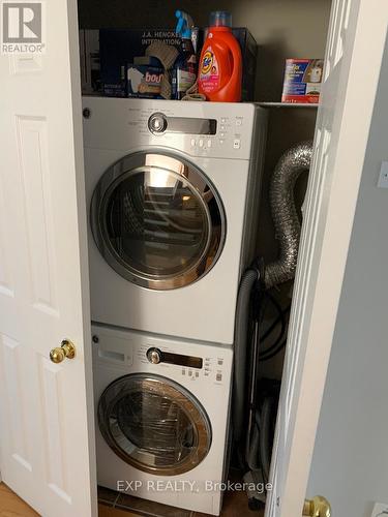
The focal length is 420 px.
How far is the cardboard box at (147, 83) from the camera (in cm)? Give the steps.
Edges: (126, 80), (161, 80)
Physical size ≈ 11.7 cm
Apparent size = 161 − 126 = 35 px
Depth = focal length × physical size ÷ apparent size = 420 × 11.7 ÷ 35 = 140.4 cm
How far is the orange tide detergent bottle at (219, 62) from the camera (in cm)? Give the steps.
Edges: (221, 11), (219, 102)
Physical size ≈ 29.0 cm
Apparent size = √((221 − 219)² + (102 − 11)²) = 91 px
Depth = focal length × physical size ÷ apparent size = 420 × 29.0 ÷ 91 = 133.8 cm
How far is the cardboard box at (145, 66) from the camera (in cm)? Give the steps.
Edges: (99, 57), (177, 57)
Physical size ≈ 27.7 cm
Apparent size = 177 − 99 = 78 px
Depth = focal length × physical size ÷ apparent size = 420 × 27.7 ÷ 78 = 149.2 cm
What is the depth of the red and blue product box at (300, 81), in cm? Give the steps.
Edges: (302, 58), (302, 103)
Physical size ≈ 15.7 cm
Apparent size = 103 − 58 = 45 px
Depth = focal length × physical size ÷ apparent size = 420 × 15.7 ÷ 45 = 146.5 cm
